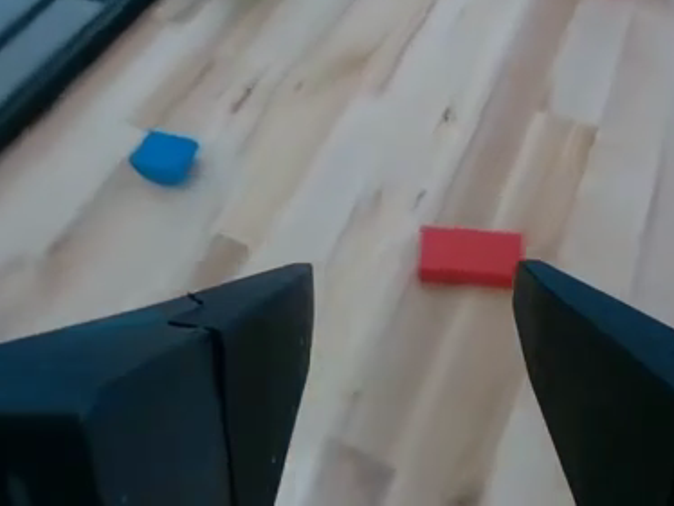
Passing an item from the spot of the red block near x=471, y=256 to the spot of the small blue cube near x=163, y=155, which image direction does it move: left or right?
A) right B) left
B)
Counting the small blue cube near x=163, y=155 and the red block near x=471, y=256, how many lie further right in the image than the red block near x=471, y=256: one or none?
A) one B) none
B)
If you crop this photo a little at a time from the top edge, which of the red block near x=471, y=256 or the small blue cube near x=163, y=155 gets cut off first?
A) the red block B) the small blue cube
B)
